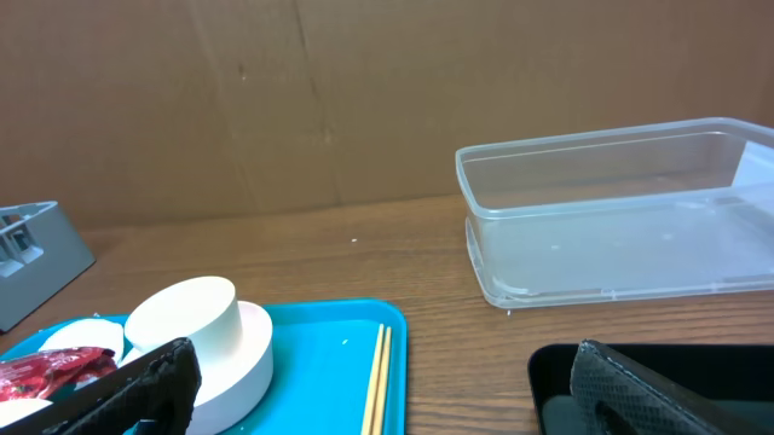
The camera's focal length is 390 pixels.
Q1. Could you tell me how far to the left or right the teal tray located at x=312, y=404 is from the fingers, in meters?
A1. It comes to 0.056 m to the left.

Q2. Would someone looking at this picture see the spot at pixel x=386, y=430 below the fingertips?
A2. Yes.

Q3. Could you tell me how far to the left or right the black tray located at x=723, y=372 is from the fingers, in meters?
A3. It comes to 0.216 m to the right.

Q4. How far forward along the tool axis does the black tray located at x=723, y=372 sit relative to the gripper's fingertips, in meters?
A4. 0.114 m ahead.

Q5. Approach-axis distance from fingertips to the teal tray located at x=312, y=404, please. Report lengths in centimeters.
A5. Approx. 14.3 cm.

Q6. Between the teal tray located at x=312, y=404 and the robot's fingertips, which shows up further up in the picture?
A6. The robot's fingertips are further up in the picture.

